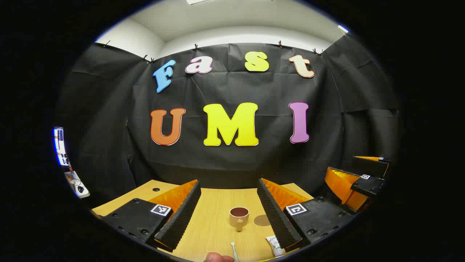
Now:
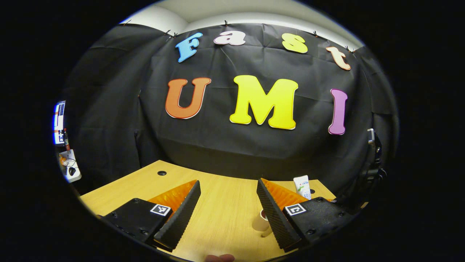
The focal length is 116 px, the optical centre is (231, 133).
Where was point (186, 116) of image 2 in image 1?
[169, 143]
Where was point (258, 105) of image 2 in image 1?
[225, 129]
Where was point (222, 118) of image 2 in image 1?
[197, 143]
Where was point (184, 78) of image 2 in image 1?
[163, 109]
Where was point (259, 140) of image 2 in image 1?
[229, 157]
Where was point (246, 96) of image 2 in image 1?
[214, 123]
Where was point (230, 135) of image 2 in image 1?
[206, 156]
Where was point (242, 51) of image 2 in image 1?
[209, 79]
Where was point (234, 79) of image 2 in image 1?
[204, 108]
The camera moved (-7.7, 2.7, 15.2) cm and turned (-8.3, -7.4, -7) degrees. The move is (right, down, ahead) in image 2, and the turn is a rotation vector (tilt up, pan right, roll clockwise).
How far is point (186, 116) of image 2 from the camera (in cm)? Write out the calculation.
In image 1: (169, 143)
Lens distortion: too large to triangulate
Estimated depth ≈ 63.9 cm
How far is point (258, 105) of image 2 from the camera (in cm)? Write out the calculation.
In image 1: (225, 129)
Lens distortion: too large to triangulate
Estimated depth ≈ 57.9 cm
